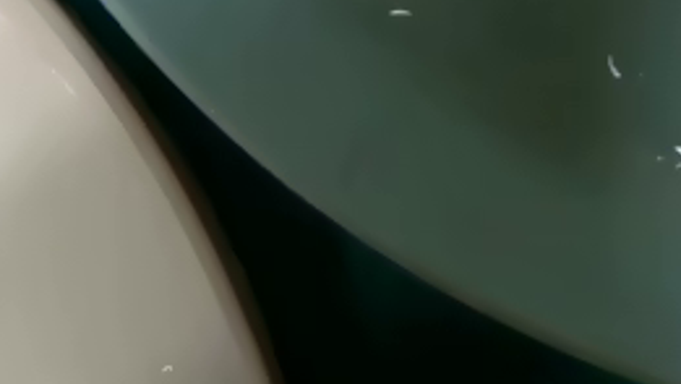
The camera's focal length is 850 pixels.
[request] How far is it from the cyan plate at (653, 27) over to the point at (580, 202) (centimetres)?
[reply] 1.8cm
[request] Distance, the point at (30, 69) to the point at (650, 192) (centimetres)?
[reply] 7.0cm
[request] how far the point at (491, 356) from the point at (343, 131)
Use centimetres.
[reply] 3.1cm
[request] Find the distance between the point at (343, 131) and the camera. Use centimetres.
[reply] 9.2cm
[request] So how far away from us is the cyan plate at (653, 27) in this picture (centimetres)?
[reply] 8.5cm
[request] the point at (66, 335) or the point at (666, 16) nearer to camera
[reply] the point at (666, 16)
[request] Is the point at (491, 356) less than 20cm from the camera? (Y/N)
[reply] Y
